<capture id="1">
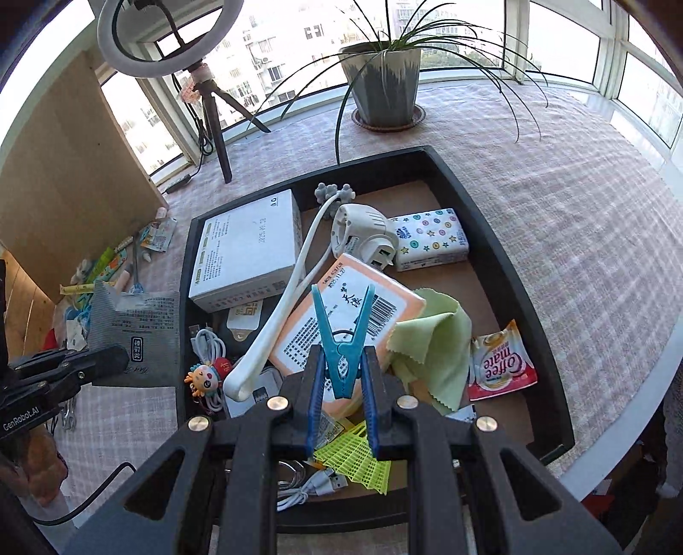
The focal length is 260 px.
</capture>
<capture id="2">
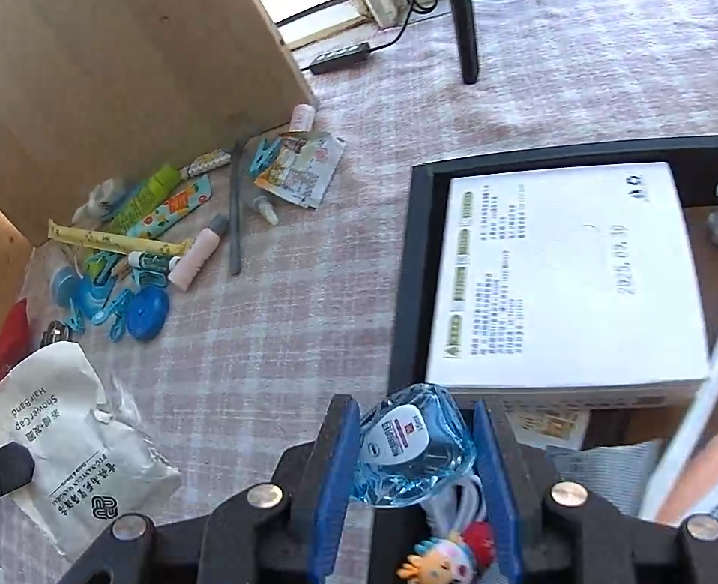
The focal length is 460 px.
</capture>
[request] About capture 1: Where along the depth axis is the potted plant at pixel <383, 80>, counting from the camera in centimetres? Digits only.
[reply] 29.6
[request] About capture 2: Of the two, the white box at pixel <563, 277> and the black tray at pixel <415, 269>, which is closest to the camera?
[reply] white box
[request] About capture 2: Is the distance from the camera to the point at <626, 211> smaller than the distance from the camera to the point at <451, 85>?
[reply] yes
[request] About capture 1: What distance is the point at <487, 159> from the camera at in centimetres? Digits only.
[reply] 32.0
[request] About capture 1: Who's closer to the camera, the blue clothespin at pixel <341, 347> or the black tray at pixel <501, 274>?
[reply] blue clothespin
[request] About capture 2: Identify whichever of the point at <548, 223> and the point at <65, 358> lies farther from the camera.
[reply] point at <548, 223>
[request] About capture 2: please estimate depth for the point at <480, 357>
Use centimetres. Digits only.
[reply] 18.9
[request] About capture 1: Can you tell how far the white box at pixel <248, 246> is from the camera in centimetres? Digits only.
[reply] 25.1
